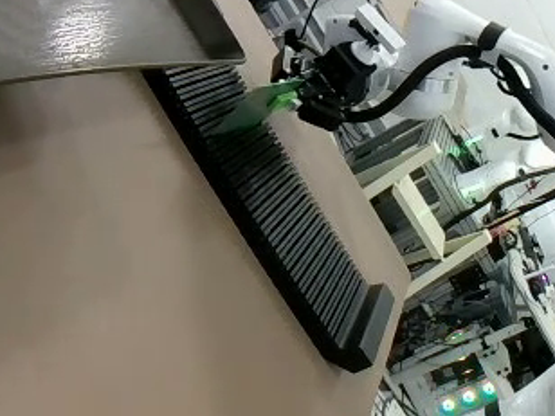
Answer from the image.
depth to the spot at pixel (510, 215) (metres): 2.43
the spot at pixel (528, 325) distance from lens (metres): 2.76
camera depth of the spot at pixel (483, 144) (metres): 2.97
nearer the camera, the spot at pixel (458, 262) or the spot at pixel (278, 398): spot at pixel (278, 398)
